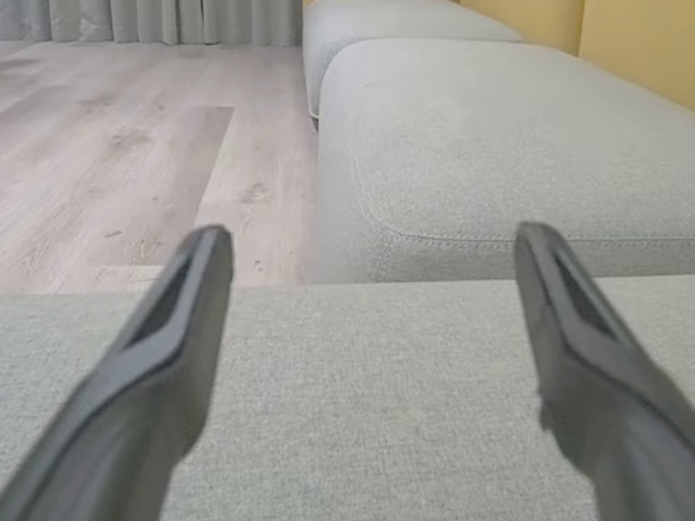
The camera sees the point at (557, 12) at a depth of 168 cm.
Of the pair the point at (59, 240) and the point at (174, 66), the one farther out is the point at (174, 66).
From the point at (557, 12) to the point at (233, 188) it is 90 cm.
